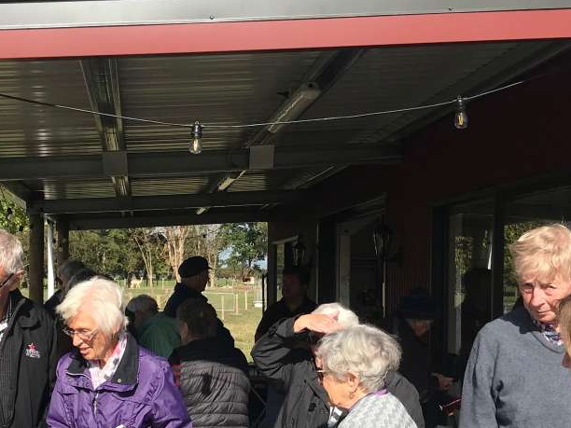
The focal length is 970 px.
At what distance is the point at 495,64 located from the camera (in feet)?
18.1

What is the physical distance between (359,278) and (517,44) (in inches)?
256

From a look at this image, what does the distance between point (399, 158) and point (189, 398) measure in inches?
151

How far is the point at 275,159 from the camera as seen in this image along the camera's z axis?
811 centimetres

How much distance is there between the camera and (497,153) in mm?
6333

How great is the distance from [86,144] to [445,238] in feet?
10.0

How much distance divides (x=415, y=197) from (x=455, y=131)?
1166mm

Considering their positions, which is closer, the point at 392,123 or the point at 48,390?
the point at 48,390

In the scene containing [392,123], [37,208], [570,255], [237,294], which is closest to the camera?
[570,255]

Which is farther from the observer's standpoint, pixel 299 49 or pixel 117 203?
pixel 117 203

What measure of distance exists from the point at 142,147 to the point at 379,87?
9.62 feet

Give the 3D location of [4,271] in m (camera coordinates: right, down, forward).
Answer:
(-1.07, 0.22, 3.63)

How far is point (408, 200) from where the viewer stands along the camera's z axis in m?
8.38

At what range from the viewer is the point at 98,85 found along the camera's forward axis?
17.9 feet

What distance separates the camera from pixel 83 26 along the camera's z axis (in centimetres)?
380

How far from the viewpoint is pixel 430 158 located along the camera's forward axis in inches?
303

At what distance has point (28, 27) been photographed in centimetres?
376

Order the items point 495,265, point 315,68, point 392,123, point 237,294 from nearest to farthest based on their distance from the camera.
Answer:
point 315,68
point 495,265
point 392,123
point 237,294

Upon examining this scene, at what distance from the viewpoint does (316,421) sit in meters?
3.67

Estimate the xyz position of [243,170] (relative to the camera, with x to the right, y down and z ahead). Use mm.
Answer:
(-373, -374, 8459)

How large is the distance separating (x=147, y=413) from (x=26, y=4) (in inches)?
64.7

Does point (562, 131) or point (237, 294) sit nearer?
point (562, 131)

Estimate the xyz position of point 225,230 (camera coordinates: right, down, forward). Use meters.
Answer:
(-3.01, 0.85, 48.19)
